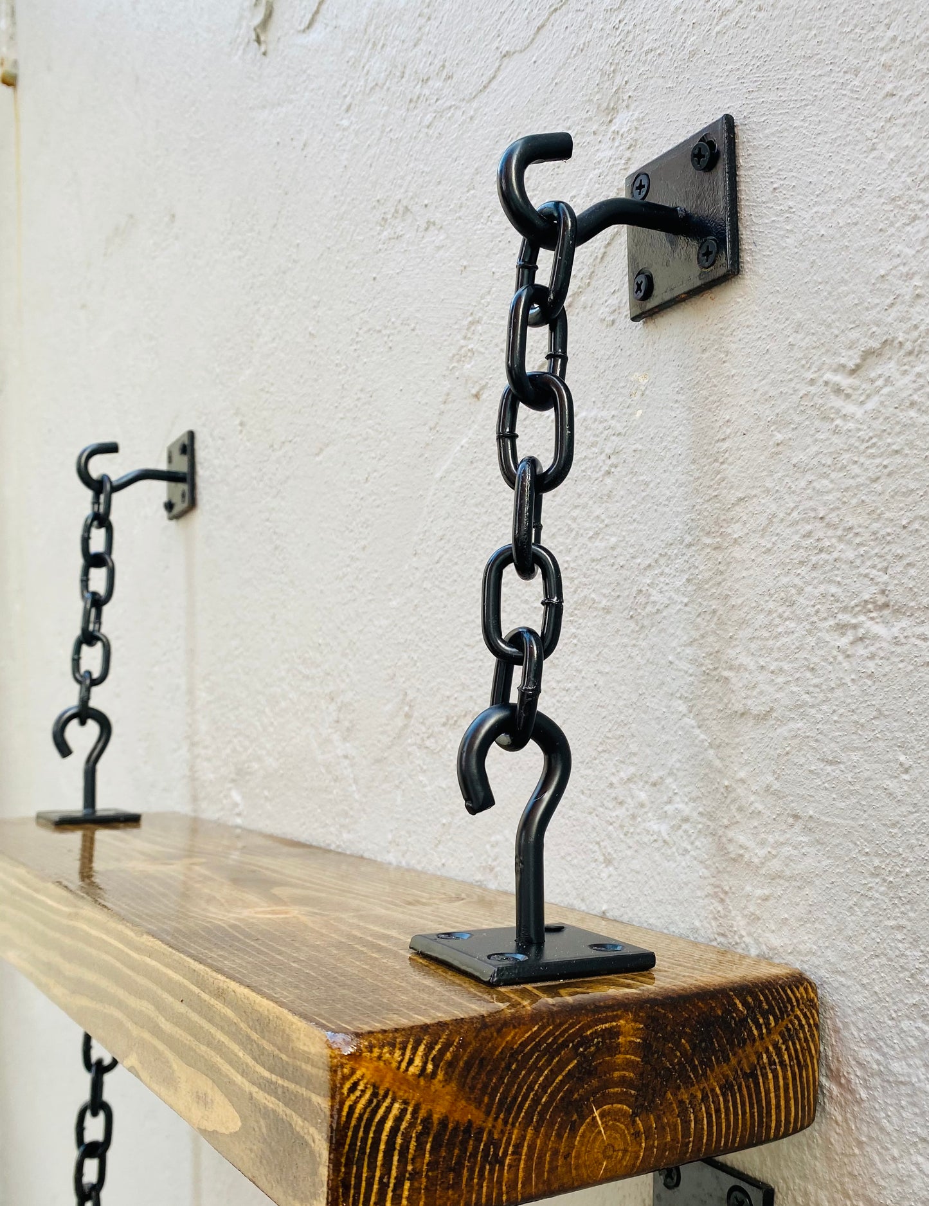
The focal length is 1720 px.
### How long would the base mounting plate located at (533, 961) be if I held it up to a ruler? Report lengths in centimeters. Answer in JSON.
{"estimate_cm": 8.3}

### How long would the black metal hook located at (530, 812) be if I held it up to a ruler? Report lengths in centimeters. Answer in JSON.
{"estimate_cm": 8.5}

### Set the gripper width for the black metal hook located at (530, 812): how wide is it? Report lengths in centimeters. Answer in JSON.
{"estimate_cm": 3.3}

